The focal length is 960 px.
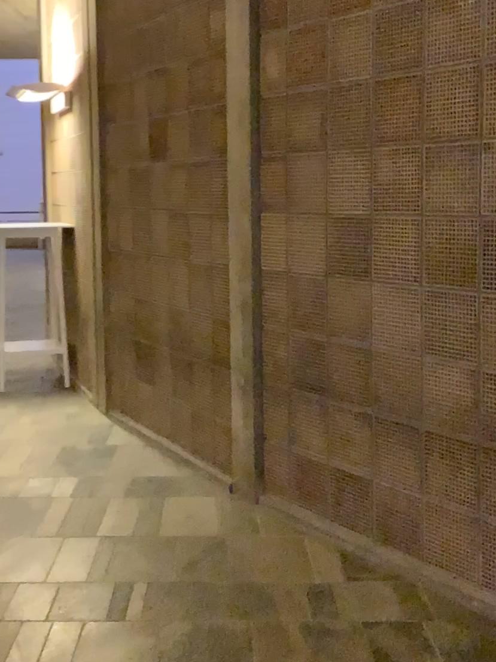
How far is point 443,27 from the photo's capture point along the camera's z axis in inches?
126

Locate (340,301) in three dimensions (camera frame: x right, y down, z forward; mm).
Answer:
(360, -117, 3792)

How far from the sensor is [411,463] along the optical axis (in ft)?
11.7

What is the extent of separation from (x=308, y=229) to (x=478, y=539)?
53.4 inches

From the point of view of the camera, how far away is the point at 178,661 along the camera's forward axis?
293 cm

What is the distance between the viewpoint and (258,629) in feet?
10.3

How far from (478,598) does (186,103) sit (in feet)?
8.53

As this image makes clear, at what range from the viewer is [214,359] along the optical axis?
4623mm

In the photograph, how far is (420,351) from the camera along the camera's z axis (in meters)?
3.46

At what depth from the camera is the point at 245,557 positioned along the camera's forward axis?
3732mm

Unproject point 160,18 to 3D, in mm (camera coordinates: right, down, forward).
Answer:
(-437, -1567, 4693)

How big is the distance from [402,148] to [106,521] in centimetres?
199

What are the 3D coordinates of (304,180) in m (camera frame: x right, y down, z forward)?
(0.23, -0.62, 3.89)

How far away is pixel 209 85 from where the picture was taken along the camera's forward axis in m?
4.43

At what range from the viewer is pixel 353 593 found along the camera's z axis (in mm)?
3437
